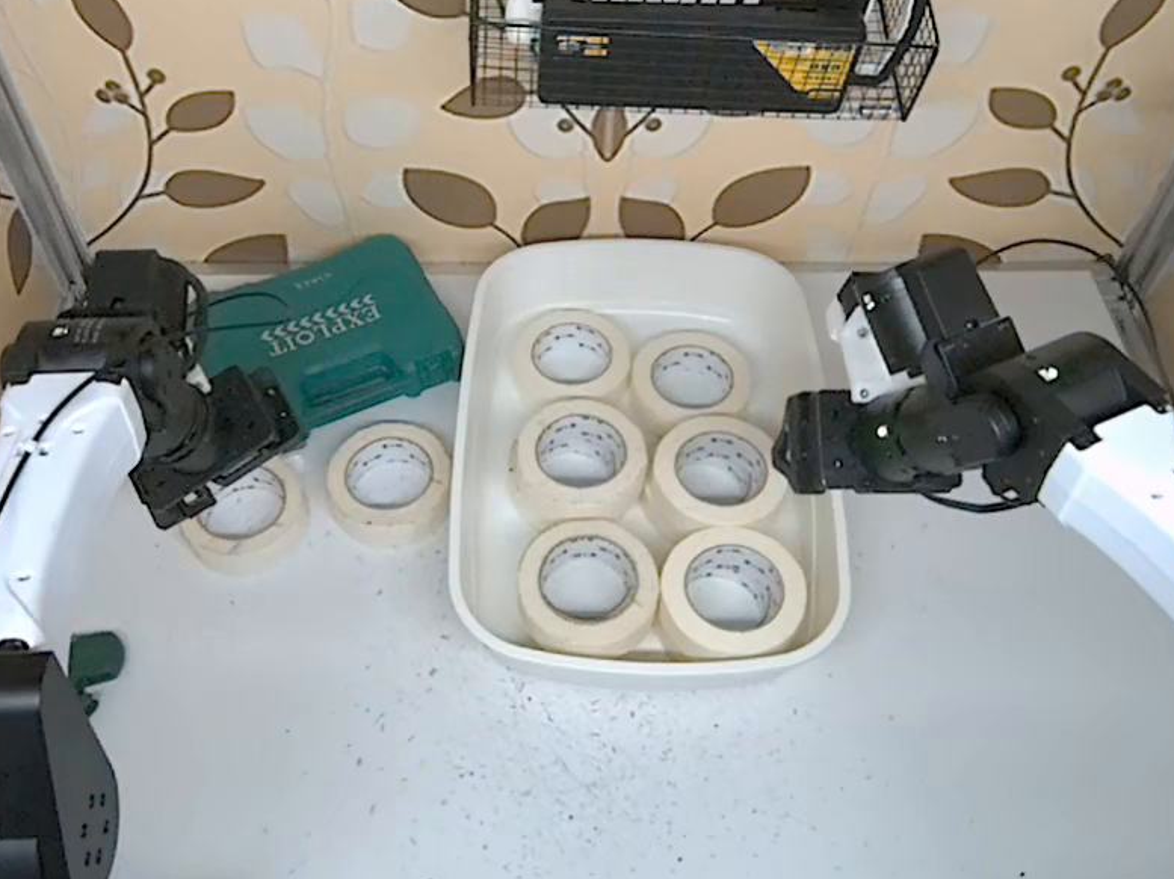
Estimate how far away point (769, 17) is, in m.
0.851
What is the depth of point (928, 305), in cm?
61.8
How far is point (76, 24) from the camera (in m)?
1.036
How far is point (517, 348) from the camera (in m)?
1.131
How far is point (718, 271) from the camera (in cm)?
112.6
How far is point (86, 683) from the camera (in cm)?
92.6
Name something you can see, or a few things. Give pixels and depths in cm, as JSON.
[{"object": "black yellow box", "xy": [821, 24], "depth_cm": 85.2}]
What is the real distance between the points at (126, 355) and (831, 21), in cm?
57.7
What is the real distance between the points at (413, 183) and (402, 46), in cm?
16.8
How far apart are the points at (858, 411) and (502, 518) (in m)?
0.406
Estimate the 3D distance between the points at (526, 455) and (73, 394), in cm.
47.9
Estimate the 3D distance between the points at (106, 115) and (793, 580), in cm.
80.0
